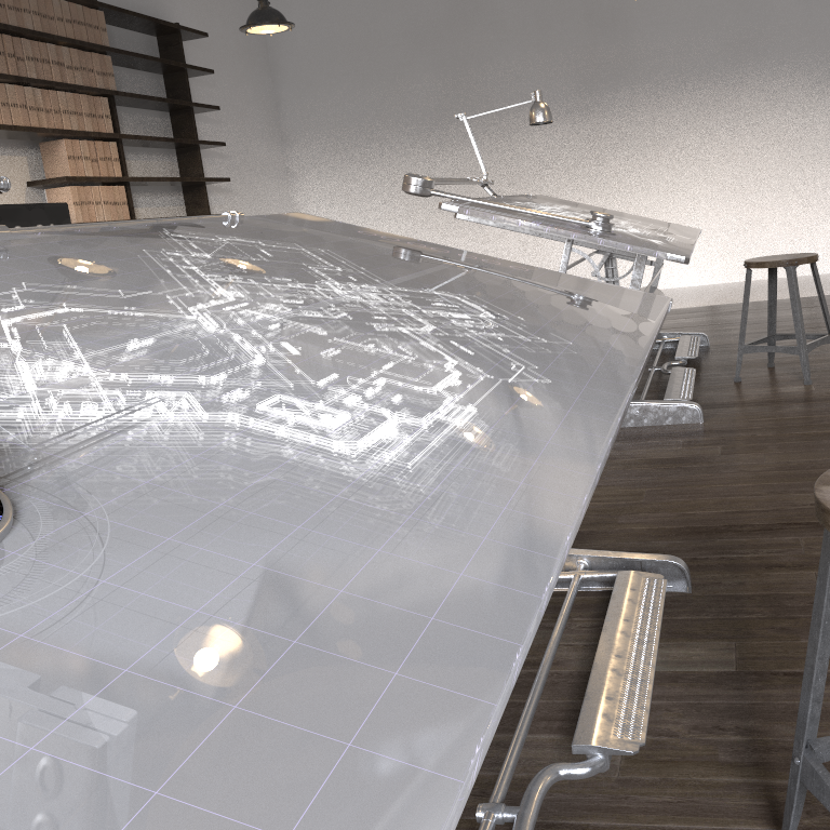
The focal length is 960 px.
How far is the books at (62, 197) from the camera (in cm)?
571.3
